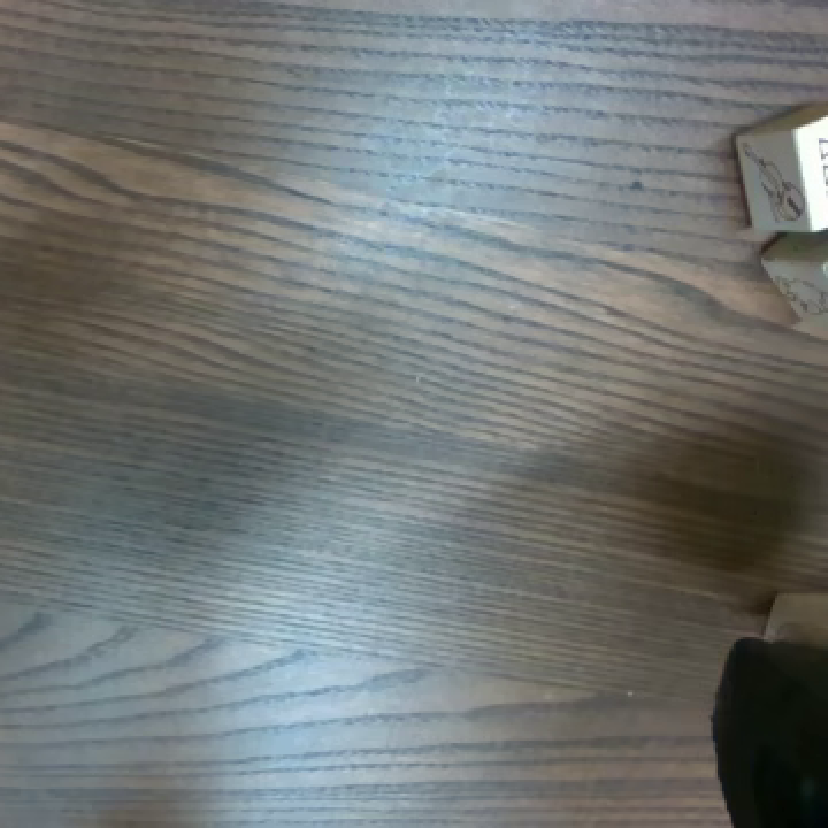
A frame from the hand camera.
Input: Say how far the tool tip is from the whitish marked block seen at (822, 157).
Output: 0.209 metres
